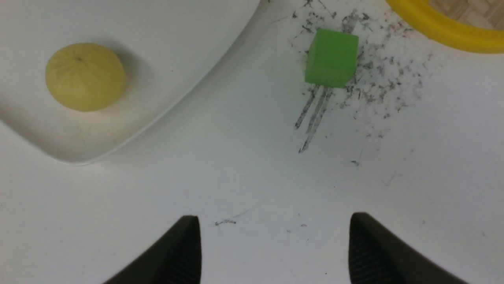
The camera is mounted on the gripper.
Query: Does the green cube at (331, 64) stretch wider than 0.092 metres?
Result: No.
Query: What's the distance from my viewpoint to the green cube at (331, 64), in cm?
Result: 29.1 centimetres.
